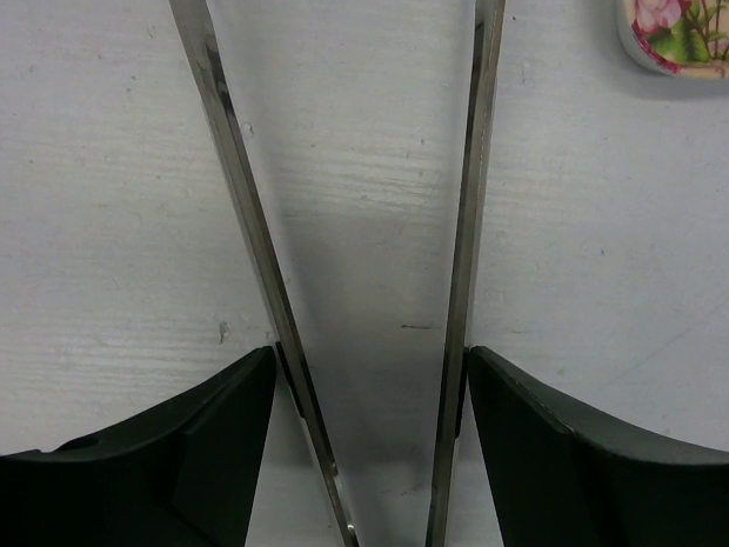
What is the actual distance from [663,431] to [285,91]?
17.4 centimetres

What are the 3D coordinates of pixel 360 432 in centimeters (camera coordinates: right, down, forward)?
(-0.1, 5.5, 15.8)

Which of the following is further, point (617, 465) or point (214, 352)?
point (214, 352)

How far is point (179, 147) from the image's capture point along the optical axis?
149 mm

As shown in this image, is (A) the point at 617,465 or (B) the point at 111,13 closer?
(A) the point at 617,465

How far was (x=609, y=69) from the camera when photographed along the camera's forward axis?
0.148 metres

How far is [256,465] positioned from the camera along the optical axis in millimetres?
123

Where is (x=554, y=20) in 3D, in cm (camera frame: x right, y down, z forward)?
(6.1, -8.1, 14.6)

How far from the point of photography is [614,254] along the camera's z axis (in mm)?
153

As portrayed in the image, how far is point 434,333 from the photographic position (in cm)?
15.5

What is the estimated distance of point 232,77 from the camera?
0.483 ft

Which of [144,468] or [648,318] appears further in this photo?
[648,318]

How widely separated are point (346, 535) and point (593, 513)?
0.120 metres

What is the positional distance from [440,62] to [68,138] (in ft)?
0.396

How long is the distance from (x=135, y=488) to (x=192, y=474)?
0.064 feet

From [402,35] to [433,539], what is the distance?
171 mm

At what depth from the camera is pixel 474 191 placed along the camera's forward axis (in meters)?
0.150

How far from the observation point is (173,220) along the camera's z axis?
15.1 cm

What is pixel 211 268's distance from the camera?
6.01 inches

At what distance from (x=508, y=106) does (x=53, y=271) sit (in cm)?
15.8

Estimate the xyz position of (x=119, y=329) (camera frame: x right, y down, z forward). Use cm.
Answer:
(-8.1, 1.9, 15.4)
